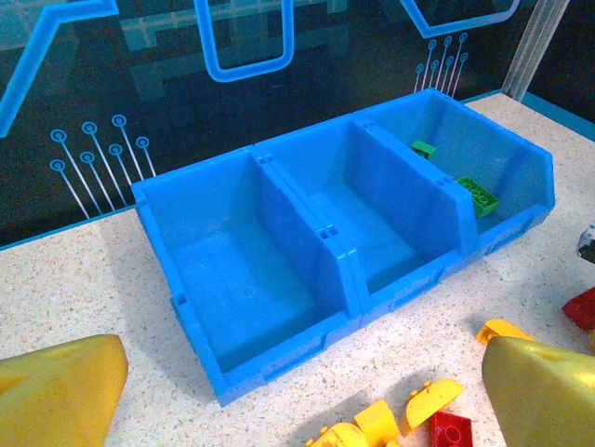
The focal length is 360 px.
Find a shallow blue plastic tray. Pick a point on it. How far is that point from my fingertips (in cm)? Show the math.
Where the fingertips would meet: at (302, 356), depth ≈ 9.3 cm
Shallow blue plastic tray: at (292, 237), depth ≈ 41.3 cm
Forward = object depth - fingertip depth = 41.3 - 9.3 = 32.0 cm
Right of the fingertips ≈ -0.7 cm
Down from the fingertips ≈ -1.7 cm
Distance = √(forward² + right² + down²) = √(32.0² + (-0.7)² + (-1.7)²) = 32.1 cm
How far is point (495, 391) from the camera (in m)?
0.088
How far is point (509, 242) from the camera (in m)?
0.456
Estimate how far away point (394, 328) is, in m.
0.402
